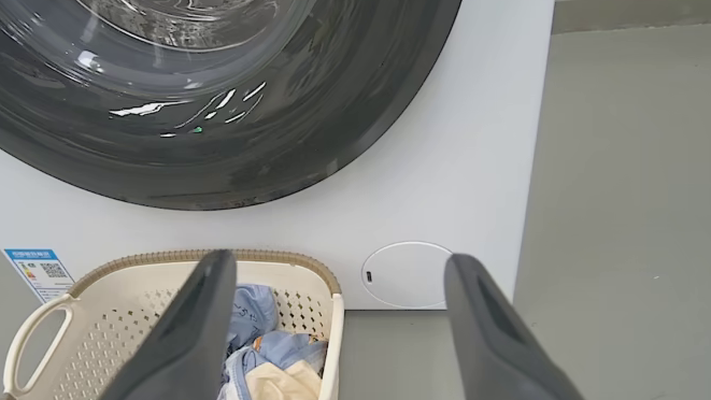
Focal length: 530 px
(1) Which sits further from the lens, point <652, 359> or point <395, 15>? Use a full sentence.
Solution: Looking at point <395, 15> and point <652, 359>, the one further back is point <652, 359>.
(2) From the camera, how far is point <397, 153>? Report lengths in centimeters. Use a full sentence.
Solution: Point <397, 153> lies at roughly 46.0 cm from the camera.
(3) How far does point <254, 134> lie from the point of view of this shot? Report lengths in centimeters. Use a full sentence.
Solution: Looking through the camera, point <254, 134> is about 37.2 cm away.
(4) How much larger is the depth of point <531, 227> than that of point <223, 46>? Report lengths in centimeters. Use a full sentence.
Solution: Depth-wise, point <531, 227> exceeds point <223, 46> by 30.0 cm.
(5) Depth reading at point <26, 275>? Report lengths in centimeters. Use a full sentence.
Solution: The depth at point <26, 275> is 59.0 cm.
